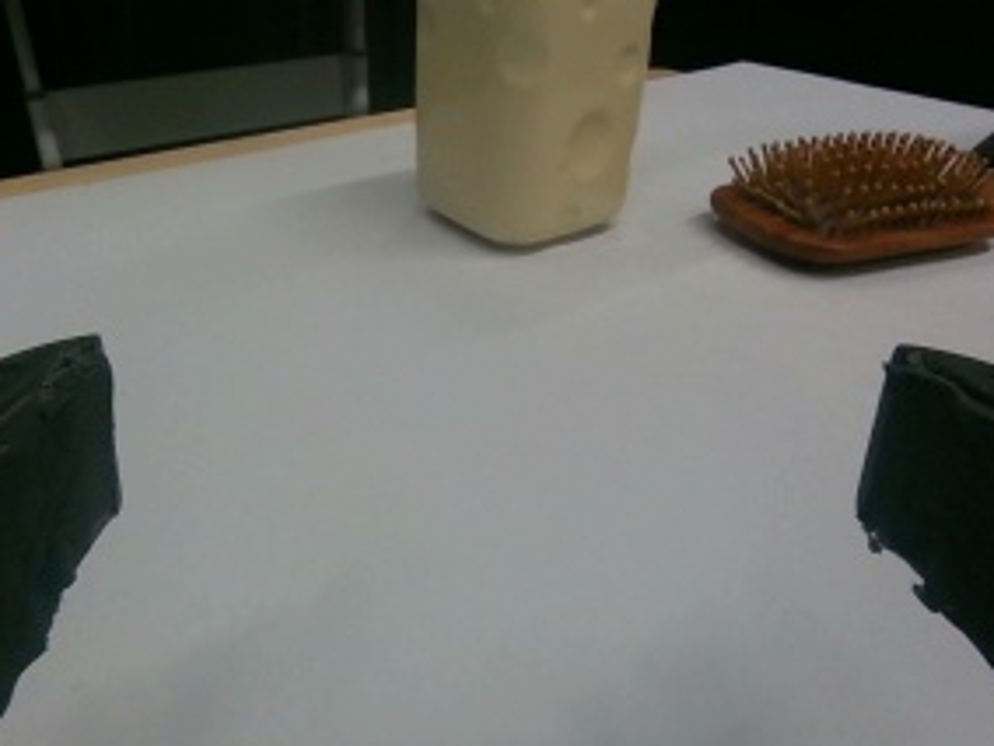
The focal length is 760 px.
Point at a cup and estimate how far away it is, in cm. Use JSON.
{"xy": [533, 29], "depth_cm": 29.2}
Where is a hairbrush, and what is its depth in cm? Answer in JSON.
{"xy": [852, 197], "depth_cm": 32.9}
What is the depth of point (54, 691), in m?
0.158
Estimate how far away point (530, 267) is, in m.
0.334
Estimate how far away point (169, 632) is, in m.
0.171
